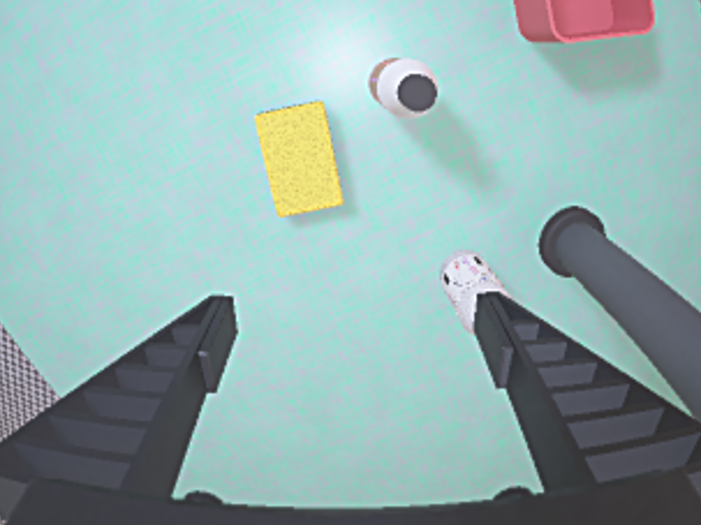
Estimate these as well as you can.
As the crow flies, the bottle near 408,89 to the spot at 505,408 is 517 mm.
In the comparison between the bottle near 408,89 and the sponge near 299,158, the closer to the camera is the bottle.
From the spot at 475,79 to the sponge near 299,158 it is 208 mm.
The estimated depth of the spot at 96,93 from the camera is 464 mm.
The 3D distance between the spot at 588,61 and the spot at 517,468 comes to 643 mm.
